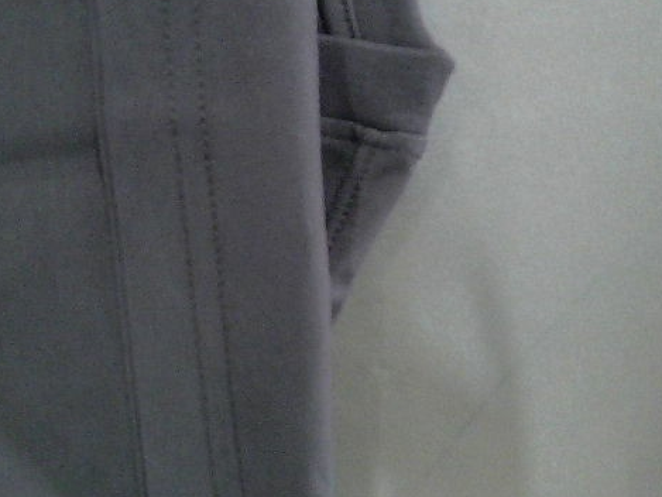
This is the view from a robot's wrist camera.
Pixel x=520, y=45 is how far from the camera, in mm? 155
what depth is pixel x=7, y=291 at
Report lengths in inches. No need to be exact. 5
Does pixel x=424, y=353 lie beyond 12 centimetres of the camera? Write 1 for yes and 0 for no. 1
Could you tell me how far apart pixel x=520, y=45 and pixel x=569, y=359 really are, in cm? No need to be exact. 8
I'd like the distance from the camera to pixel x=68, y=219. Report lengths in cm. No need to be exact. 14
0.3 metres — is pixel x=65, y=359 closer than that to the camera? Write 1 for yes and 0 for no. 1
